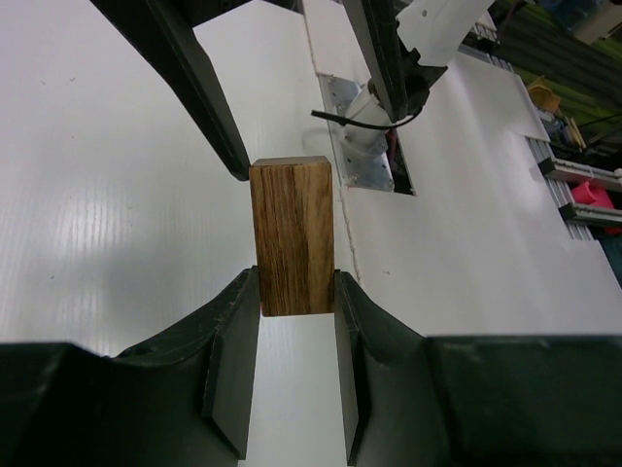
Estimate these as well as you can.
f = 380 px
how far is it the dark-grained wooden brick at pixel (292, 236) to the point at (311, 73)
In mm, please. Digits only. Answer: 506
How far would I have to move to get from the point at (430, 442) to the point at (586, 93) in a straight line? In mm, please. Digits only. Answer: 3853
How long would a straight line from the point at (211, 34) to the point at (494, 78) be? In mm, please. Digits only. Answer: 660
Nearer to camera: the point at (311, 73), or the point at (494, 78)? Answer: point at (311, 73)
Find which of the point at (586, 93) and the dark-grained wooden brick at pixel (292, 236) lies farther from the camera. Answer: point at (586, 93)
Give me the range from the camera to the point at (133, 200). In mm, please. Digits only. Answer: 375
